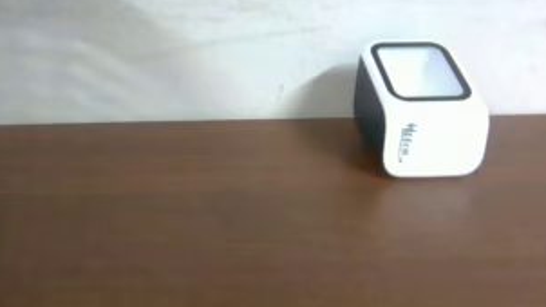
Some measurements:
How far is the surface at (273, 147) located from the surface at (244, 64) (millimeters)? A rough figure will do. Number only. 96
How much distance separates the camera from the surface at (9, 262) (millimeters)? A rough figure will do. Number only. 391
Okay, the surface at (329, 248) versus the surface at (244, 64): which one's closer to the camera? surface at (329, 248)
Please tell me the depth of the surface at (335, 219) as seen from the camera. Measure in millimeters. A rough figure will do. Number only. 479
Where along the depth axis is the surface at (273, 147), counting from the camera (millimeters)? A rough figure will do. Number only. 594
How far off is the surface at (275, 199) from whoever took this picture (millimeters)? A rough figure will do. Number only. 502
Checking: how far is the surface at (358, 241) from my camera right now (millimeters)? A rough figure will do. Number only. 455
